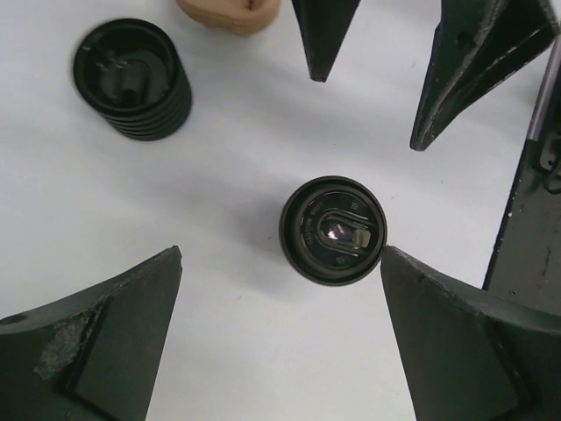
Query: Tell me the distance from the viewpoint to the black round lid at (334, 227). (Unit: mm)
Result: 269 mm
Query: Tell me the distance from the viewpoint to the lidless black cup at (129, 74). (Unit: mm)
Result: 301 mm
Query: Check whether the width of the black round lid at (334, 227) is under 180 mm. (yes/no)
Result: yes
